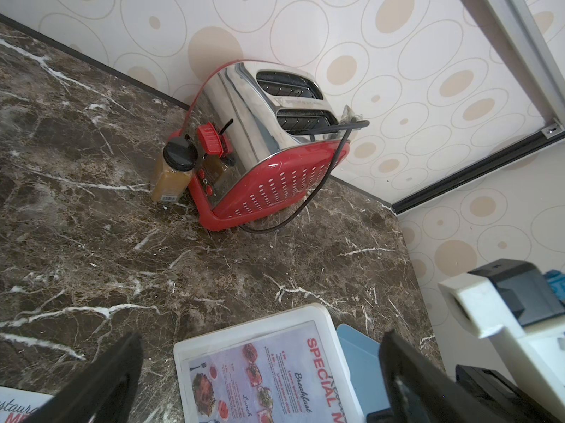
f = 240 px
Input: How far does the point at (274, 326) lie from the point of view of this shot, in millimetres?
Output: About 215 millimetres
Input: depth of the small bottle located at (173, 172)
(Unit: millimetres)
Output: About 300 millimetres
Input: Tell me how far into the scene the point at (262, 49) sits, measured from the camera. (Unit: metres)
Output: About 0.441 metres
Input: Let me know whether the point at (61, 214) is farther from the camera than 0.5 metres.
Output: No
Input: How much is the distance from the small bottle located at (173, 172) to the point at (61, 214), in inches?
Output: About 5.8 inches
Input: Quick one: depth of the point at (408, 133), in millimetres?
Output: About 651 millimetres
